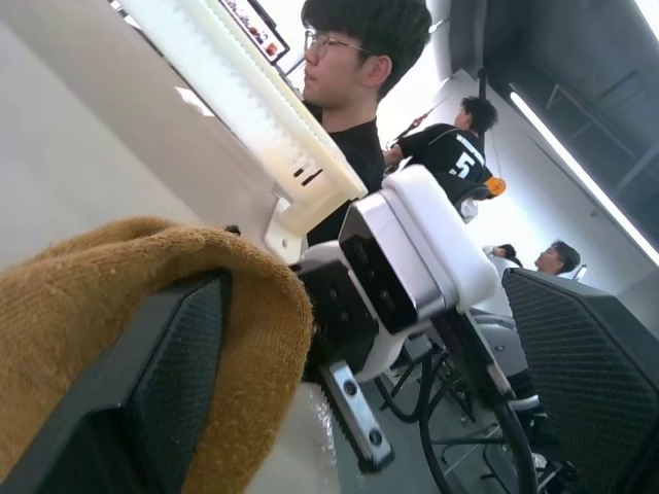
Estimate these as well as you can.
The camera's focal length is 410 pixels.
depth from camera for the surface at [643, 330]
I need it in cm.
~6.5 cm.

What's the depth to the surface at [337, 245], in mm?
~162 mm.

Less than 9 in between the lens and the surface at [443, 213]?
Yes.

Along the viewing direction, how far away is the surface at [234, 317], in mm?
~100 mm.

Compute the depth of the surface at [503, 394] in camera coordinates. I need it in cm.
~11.8 cm.

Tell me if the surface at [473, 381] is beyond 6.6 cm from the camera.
Yes.

